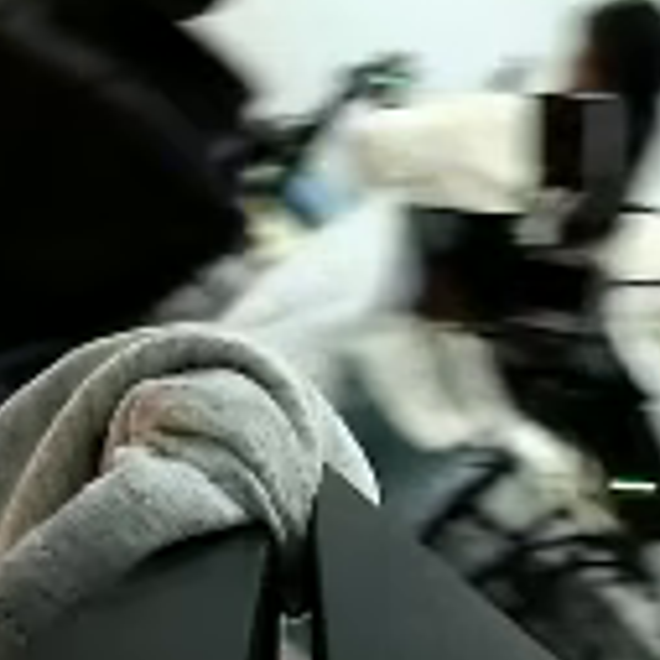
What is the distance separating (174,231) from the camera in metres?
2.116

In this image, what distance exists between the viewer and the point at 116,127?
2.105m

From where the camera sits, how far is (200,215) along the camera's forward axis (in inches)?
83.01

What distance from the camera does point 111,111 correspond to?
2104mm
